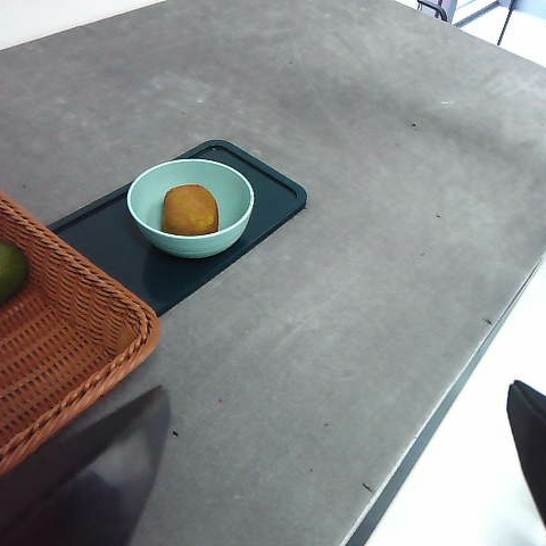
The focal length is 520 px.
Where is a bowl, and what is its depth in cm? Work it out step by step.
Pixel: (150, 205)
Endpoints: (127, 209), (251, 209)
Apparent size = 251 - 127 = 124 px
True size ~ 11.8 cm
Depth = focal length * true size / apparent size = 520 * 11.8 / 124 = 49.5 cm
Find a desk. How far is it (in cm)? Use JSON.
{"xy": [402, 170], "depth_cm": 69.1}
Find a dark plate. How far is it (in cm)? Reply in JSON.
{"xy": [266, 190], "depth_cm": 62.5}
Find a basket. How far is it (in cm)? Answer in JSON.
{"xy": [71, 331], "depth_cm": 45.1}
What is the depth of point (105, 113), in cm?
68.4
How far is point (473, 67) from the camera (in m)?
0.917
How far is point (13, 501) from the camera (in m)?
0.076
